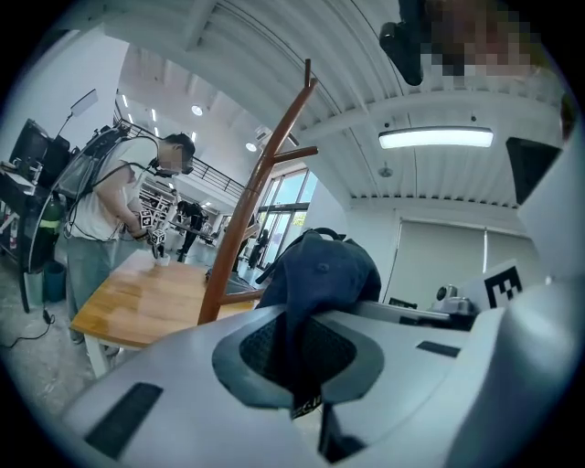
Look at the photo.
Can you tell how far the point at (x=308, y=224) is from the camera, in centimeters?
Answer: 372.7 cm.
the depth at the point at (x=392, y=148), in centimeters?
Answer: About 141.4 cm from the camera.
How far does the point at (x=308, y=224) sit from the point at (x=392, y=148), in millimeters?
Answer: Looks like 2621 mm.
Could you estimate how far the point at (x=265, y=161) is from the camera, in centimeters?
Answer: Its depth is about 22.6 cm.
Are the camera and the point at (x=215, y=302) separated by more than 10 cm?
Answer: Yes
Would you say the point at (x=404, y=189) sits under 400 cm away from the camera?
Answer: Yes
